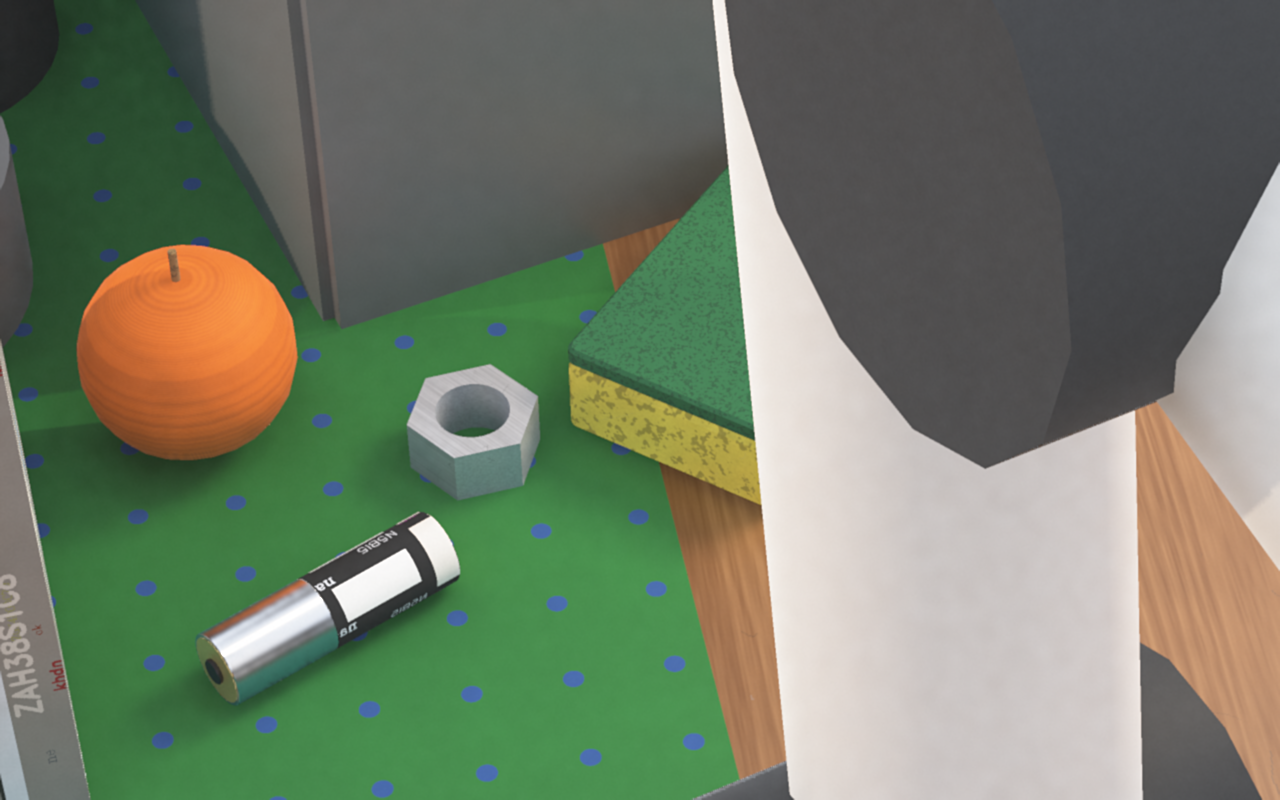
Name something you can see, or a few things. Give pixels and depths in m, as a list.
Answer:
- battery (327, 608): 0.932 m

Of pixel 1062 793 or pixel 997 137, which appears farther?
pixel 1062 793

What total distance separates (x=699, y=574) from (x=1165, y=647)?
0.409 ft

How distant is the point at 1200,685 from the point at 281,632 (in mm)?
238

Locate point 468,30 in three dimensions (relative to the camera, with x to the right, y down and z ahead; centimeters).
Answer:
(-4.7, -10.1, 97.9)

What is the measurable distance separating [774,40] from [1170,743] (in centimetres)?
27.8

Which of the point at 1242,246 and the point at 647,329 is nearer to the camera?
the point at 1242,246

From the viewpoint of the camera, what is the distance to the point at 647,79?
3.349 ft

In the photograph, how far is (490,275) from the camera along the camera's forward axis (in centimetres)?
104.5

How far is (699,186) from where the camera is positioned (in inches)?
41.66

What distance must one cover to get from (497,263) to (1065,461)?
41.1 centimetres

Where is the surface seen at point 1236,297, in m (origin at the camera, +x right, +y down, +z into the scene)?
(0.075, -0.013, 0.452)

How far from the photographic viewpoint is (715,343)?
38.63 inches

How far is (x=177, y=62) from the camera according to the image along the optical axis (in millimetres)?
1111

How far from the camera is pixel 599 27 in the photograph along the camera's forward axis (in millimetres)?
1000

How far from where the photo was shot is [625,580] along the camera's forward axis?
3.156ft

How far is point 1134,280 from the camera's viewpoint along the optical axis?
1.465ft

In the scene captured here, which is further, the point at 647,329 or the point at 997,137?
the point at 647,329
